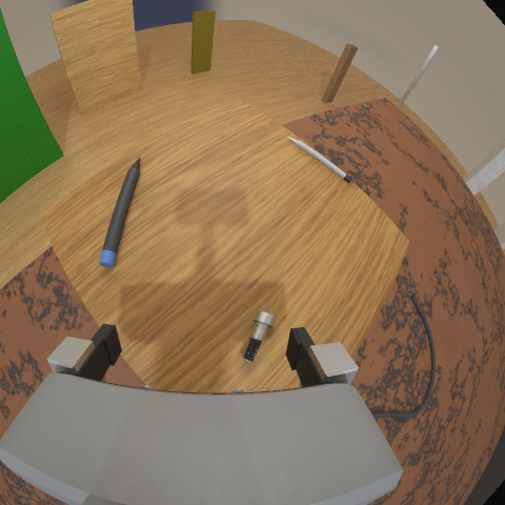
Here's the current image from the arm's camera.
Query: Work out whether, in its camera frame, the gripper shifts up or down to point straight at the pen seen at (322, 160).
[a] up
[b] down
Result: [a] up
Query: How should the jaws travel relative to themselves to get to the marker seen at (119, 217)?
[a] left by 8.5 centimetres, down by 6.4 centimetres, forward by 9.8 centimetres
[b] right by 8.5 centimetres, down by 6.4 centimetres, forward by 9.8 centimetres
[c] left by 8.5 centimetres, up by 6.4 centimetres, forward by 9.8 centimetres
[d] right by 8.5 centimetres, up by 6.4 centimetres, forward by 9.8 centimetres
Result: [c] left by 8.5 centimetres, up by 6.4 centimetres, forward by 9.8 centimetres
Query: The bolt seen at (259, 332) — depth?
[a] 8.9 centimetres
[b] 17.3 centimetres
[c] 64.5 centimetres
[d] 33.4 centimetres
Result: [b] 17.3 centimetres
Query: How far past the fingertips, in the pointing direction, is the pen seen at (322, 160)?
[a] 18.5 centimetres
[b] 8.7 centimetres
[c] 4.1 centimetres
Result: [a] 18.5 centimetres
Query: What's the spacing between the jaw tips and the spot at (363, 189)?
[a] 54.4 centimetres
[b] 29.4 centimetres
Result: [b] 29.4 centimetres
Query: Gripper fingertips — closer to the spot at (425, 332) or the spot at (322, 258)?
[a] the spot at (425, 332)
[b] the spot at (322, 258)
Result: [b] the spot at (322, 258)
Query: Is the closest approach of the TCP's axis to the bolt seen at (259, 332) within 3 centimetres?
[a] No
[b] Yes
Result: [a] No
